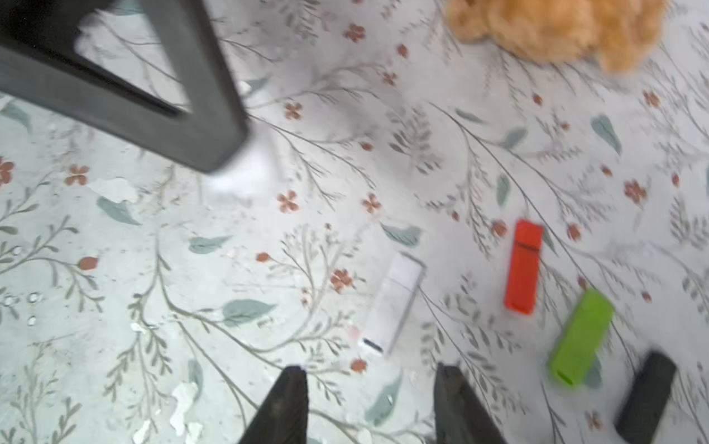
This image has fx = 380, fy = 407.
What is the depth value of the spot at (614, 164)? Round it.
27 cm
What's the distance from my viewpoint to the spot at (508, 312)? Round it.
24 cm
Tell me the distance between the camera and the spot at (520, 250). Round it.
24 cm
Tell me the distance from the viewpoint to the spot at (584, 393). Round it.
23 cm
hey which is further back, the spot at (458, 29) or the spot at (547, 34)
the spot at (458, 29)
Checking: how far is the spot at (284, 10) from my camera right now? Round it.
28 cm
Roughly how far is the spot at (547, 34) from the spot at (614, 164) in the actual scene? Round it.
11 cm
